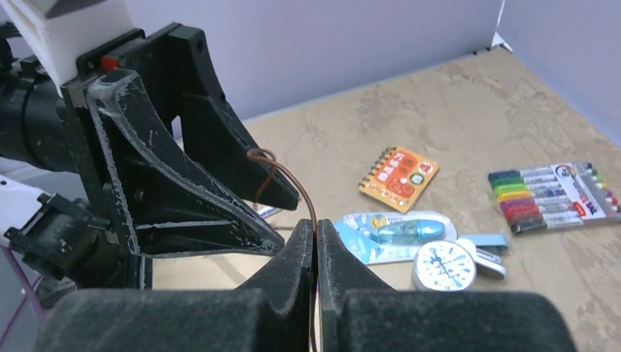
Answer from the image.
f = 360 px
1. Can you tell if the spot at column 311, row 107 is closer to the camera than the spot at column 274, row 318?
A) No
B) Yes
A
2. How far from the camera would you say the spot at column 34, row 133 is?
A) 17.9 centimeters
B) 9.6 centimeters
A
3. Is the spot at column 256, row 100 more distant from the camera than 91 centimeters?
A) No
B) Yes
A
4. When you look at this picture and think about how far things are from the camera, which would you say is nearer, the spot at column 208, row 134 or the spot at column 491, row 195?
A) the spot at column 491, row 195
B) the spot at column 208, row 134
B
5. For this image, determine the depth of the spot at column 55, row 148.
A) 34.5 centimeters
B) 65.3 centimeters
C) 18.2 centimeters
C
